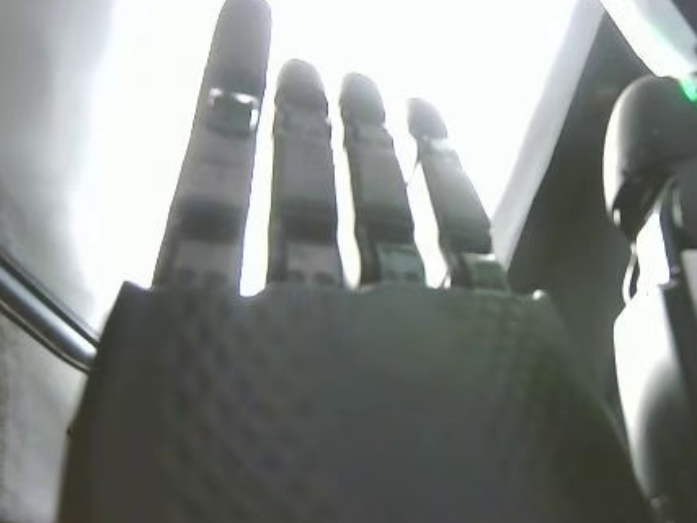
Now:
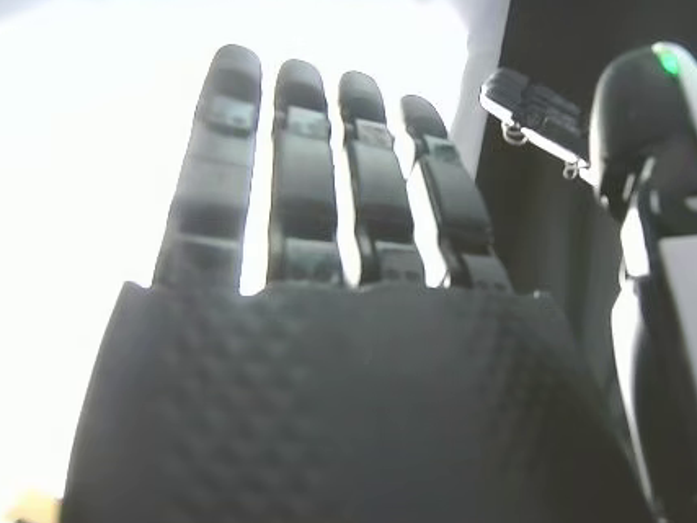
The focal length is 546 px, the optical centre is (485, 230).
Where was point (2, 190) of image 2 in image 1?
[164, 43]
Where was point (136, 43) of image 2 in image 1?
out of view
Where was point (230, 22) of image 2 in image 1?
out of view
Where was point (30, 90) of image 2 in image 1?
out of view
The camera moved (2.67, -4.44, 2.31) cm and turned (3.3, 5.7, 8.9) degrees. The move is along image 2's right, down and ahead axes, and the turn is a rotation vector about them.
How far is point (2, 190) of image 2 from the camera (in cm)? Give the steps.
In image 1: (164, 43)
Lens distortion: too large to triangulate
Depth ≈ 32.8 cm
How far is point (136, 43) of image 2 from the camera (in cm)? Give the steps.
In image 1: out of view, so can't triangulate
Depth ≈ 35.7 cm
